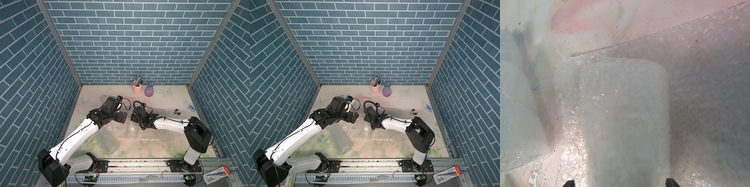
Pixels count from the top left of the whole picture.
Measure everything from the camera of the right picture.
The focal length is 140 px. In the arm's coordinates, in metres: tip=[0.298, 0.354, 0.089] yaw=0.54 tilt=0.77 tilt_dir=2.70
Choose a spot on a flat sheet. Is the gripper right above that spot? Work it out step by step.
Flat sheet: at (736, 86)
Where the gripper would land: (647, 163)
Error right in the picture ≈ 0.088 m
Error up in the picture ≈ 0.075 m
Picture right, in the arm's axes = (cos(yaw), sin(yaw)) = (cos(0.54), sin(0.54)) = (0.858, 0.514)
Picture up, in the arm's axes = (-sin(yaw), cos(yaw)) = (-0.514, 0.858)
Move = error right × picture right + error up × picture up = 0.088 × (0.858, 0.514) + 0.075 × (-0.514, 0.858) = (0.037, 0.110) m
Target = tip + move = (0.298, 0.354) + (0.037, 0.110) = (0.335, 0.464) m
Length of the move = √(0.037² + 0.110²) = 0.116 m
Lined up (within 0.02 m)? 0.116 ≥ 0.02, so no
